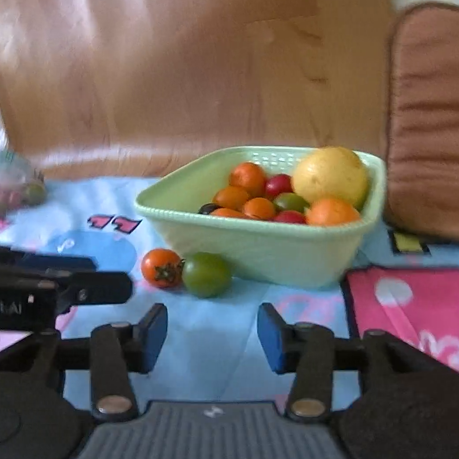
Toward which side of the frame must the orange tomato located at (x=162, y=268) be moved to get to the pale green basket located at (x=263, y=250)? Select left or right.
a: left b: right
b
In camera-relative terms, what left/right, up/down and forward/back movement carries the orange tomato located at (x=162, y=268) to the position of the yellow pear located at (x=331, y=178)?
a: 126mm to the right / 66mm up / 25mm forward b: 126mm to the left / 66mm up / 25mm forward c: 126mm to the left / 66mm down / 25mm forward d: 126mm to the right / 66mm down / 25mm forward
a
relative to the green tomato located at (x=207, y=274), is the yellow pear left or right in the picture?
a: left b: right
b
